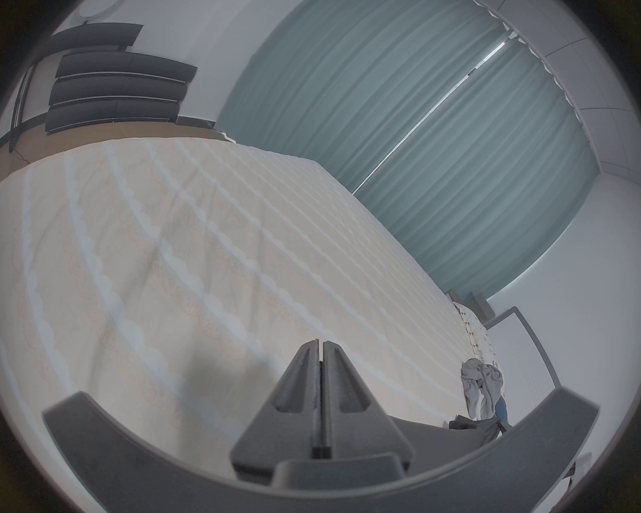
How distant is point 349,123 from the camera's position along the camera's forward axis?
1.131 m

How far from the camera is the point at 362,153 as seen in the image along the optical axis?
1.203 m

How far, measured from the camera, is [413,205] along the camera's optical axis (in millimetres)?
1250

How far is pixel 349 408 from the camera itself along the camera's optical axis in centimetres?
4.8

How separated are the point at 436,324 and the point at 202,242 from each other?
29.99 inches

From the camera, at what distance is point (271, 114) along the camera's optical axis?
126.4cm

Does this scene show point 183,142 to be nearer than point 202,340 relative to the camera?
No

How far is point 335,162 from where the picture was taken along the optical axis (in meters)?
1.296

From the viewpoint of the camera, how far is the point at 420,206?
1.233 m

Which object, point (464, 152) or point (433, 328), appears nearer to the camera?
point (433, 328)

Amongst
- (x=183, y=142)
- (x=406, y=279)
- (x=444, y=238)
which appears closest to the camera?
(x=183, y=142)

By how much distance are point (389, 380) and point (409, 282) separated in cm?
48.1

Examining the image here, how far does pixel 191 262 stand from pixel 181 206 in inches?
3.87

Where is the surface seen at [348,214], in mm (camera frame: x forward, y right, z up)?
(677, 113, 167)

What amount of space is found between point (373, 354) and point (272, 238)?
0.259 meters

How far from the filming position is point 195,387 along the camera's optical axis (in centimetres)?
10.1

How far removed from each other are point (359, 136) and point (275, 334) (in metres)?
1.439

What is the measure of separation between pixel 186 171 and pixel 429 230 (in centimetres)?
155.8

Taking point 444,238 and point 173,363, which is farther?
point 444,238

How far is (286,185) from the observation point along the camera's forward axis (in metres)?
0.481

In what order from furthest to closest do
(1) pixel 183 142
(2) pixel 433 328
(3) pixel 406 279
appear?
(3) pixel 406 279 > (2) pixel 433 328 > (1) pixel 183 142

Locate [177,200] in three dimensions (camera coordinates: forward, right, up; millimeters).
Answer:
(202, -206, 80)

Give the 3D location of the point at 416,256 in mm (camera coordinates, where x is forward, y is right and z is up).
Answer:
(1421, 862, -4)
